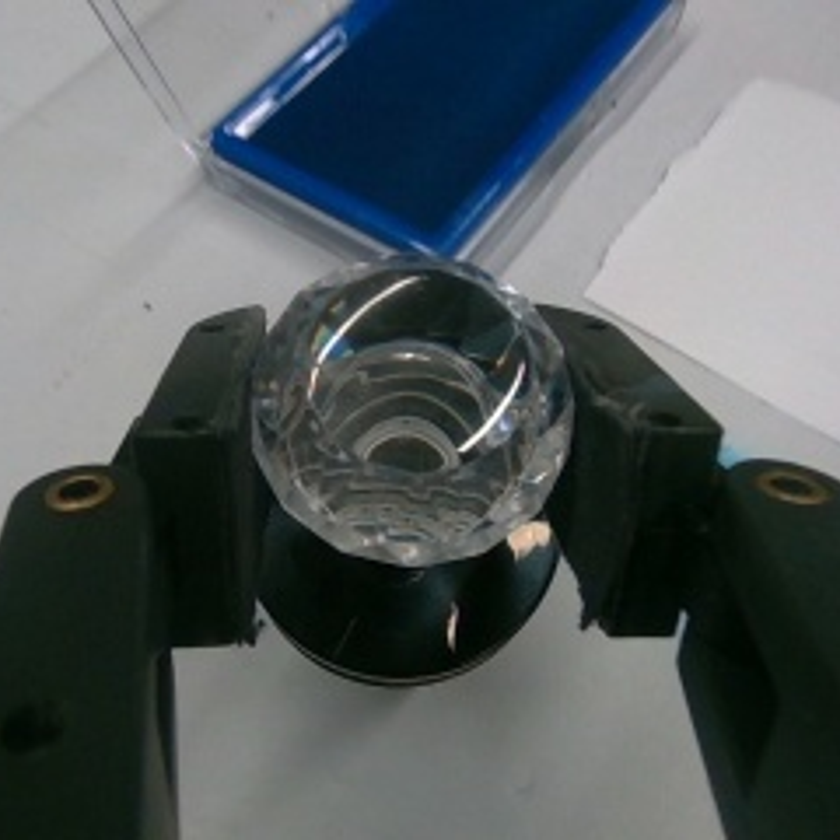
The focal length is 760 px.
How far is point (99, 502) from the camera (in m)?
0.076
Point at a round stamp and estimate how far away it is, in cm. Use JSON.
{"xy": [414, 411], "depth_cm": 10.1}
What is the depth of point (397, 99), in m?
0.221
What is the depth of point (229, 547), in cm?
8.4
